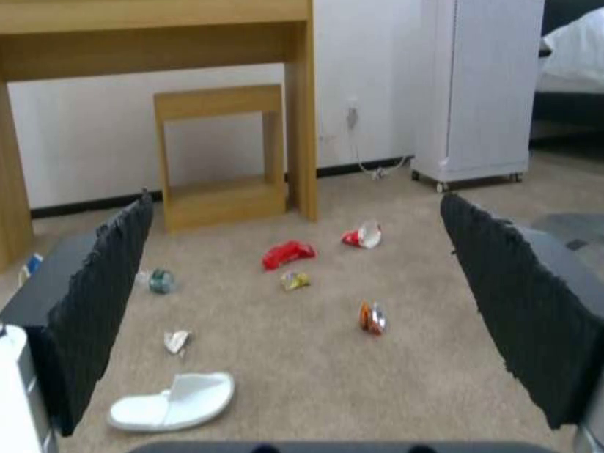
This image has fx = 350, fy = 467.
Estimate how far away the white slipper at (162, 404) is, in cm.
71.6
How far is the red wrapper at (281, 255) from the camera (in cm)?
136.6
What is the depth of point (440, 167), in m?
1.873
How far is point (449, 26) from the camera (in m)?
1.716
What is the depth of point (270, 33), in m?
1.783
